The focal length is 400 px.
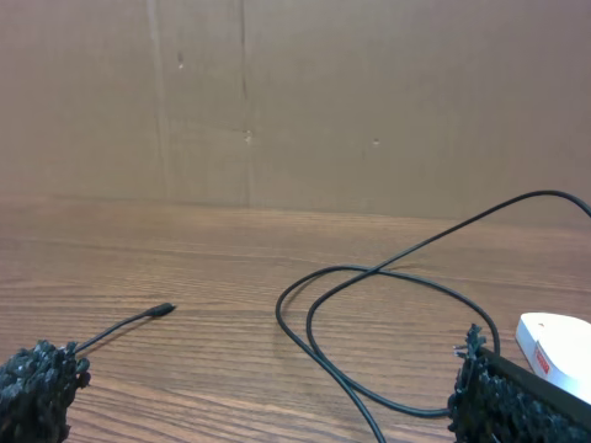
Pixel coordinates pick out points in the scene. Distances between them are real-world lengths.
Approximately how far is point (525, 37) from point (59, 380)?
613mm

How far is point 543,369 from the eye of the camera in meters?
0.301

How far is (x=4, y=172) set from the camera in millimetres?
707

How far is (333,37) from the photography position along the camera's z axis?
54.8 cm

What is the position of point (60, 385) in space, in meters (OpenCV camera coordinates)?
(-0.053, 0.037, 0.086)

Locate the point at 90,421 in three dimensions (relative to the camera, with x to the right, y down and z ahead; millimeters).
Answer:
(-154, 151, 289)

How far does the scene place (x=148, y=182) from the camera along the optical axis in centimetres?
67.2

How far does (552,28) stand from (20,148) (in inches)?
32.96

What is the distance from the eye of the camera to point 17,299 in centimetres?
42.3

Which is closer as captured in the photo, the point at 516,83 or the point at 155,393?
the point at 155,393

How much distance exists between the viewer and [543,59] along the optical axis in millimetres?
525

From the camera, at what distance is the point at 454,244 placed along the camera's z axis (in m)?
0.546

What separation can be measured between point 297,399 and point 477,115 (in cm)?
45.1

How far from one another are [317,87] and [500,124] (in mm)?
256

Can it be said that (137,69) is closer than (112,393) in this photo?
No

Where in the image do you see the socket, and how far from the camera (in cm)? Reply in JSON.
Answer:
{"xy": [586, 351], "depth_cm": 28.8}

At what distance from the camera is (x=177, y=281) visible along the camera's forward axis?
45.9 centimetres

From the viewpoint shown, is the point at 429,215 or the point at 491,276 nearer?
the point at 491,276
